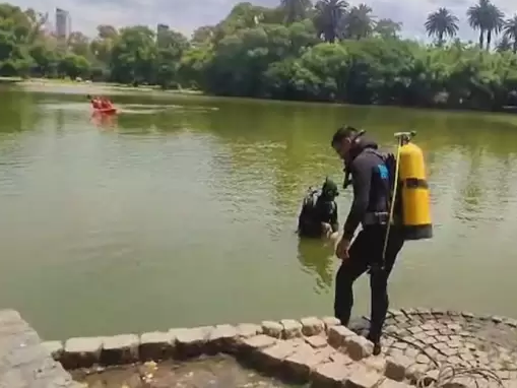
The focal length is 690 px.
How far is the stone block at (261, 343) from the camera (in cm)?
506.2
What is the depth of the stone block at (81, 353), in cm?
476.2
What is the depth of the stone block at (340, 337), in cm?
531.8
